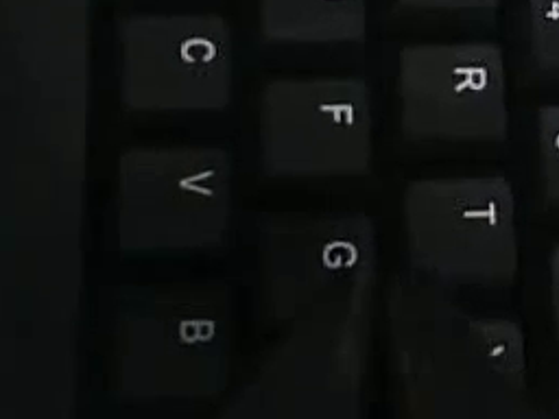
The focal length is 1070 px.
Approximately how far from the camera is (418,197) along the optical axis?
0.471ft

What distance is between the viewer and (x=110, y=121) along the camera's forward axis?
148 millimetres

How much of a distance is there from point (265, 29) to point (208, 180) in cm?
2.2

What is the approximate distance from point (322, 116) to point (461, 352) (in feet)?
0.19

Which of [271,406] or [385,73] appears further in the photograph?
[385,73]

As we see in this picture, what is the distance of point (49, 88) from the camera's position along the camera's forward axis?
14.8 centimetres

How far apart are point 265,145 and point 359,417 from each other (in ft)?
0.19

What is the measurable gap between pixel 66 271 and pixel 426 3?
0.06 m

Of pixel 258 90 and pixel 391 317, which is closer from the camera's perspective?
pixel 391 317

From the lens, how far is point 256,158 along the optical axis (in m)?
0.15

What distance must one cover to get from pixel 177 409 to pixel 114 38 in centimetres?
5.1

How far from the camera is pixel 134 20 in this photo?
0.15 metres

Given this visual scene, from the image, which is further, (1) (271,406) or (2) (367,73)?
(2) (367,73)

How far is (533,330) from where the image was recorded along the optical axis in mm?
142

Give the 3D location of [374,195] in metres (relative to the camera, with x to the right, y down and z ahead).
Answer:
(0.013, -0.002, 0.146)

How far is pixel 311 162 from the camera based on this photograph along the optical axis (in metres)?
0.14

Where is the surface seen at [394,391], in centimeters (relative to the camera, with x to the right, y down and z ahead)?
(1.0, 1.5, 9.2)

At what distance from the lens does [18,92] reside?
148 mm

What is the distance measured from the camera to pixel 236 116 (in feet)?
0.48

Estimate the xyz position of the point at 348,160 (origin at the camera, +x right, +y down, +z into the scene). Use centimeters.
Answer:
(0.9, -0.7, 14.5)

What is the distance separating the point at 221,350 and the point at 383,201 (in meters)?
0.03
